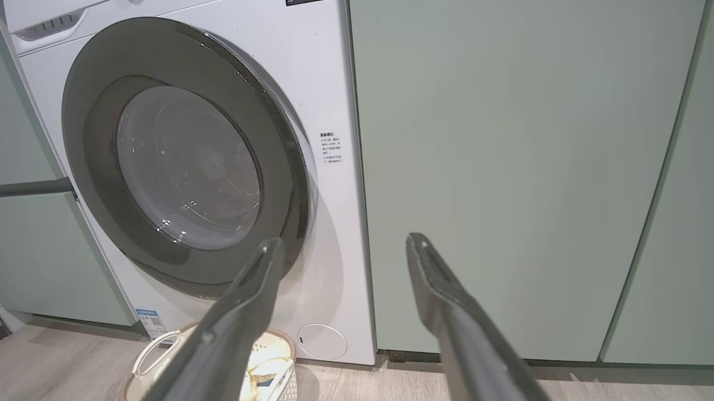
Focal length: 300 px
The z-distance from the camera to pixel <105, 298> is 0.703 m.
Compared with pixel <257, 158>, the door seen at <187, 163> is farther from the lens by 0.084 m.
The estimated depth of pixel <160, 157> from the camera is 0.536 m.
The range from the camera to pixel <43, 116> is 0.506 m.
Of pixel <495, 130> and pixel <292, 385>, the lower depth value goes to pixel <495, 130>.
